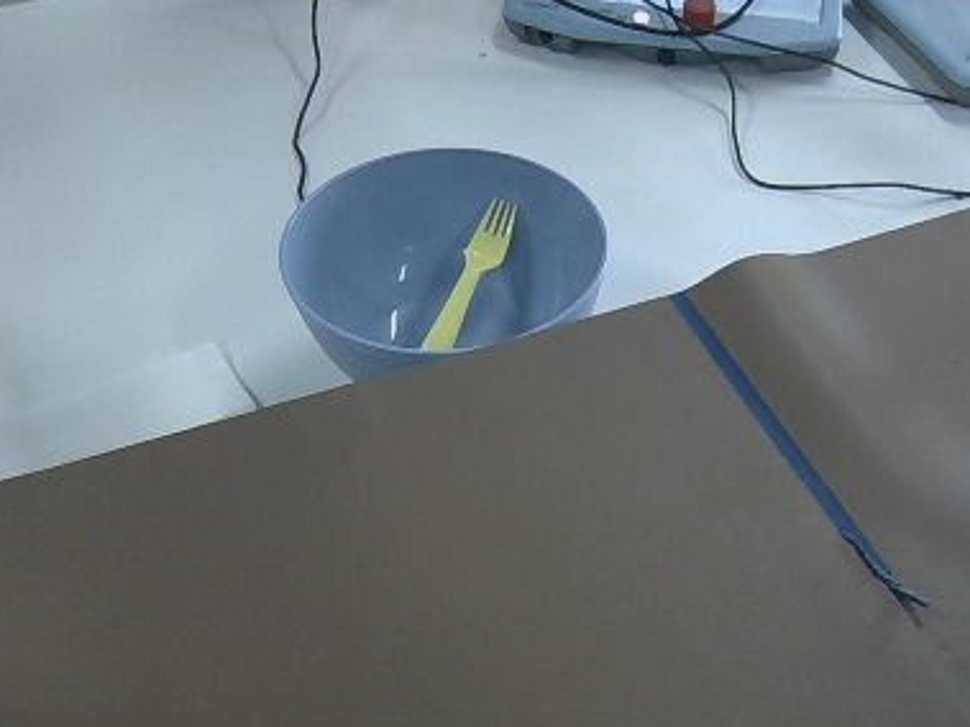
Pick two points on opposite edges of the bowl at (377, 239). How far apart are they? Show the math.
Actual size ≈ 19.4 cm
Edges: (290, 292), (596, 207)
Size in the image = √((596 − 290)² + (292 − 207)²) = 318 px
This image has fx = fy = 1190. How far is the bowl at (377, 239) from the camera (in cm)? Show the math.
Depth = focal length × actual size / size in the image = 1190 × 19.4 / 318 = 72.6 cm
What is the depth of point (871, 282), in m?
0.701
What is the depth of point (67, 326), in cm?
79.2
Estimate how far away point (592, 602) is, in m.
0.549
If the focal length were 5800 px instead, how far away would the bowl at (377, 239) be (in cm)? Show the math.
Depth = focal length × actual size / size in the image = 5800 × 19.4 / 318 = 353.8 cm
